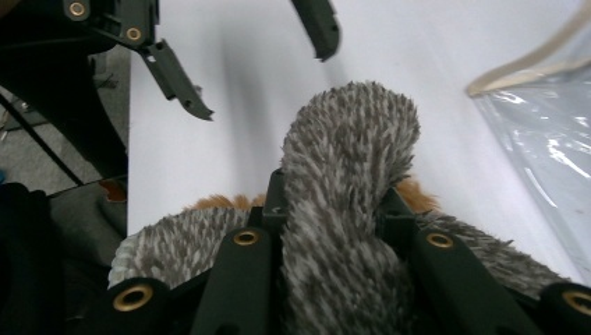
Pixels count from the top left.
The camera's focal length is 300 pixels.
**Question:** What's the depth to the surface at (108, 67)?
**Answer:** Maybe 1.187 m.

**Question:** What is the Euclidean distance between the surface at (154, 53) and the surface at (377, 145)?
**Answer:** Estimated: 0.105 m.

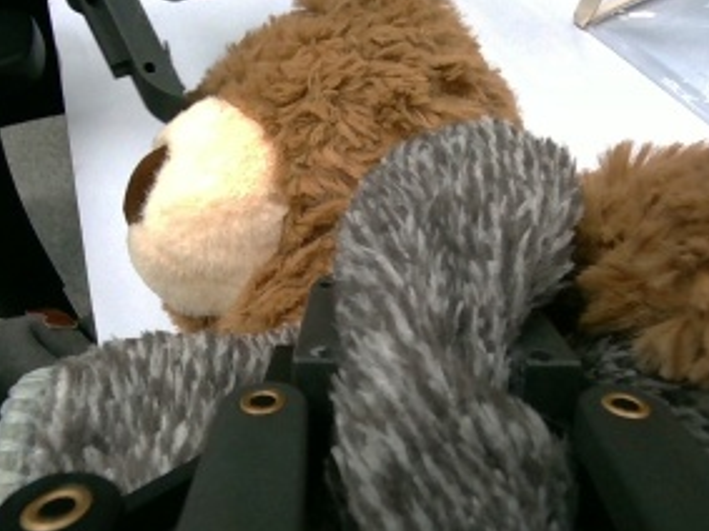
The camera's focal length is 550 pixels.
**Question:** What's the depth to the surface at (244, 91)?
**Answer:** Maybe 0.159 m.

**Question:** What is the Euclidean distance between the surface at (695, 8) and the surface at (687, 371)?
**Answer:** Estimated: 0.314 m.

